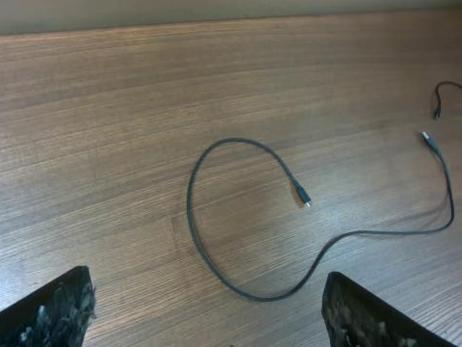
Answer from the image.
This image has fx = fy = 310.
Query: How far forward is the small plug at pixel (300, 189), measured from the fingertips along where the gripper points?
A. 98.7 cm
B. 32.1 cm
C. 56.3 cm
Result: B
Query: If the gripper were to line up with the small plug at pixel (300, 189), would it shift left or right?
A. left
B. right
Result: B
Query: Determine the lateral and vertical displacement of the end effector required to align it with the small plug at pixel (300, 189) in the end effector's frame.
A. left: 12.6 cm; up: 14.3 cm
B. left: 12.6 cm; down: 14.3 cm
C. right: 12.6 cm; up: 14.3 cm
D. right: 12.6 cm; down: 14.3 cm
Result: D
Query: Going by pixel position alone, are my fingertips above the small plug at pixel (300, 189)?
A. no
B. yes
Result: A
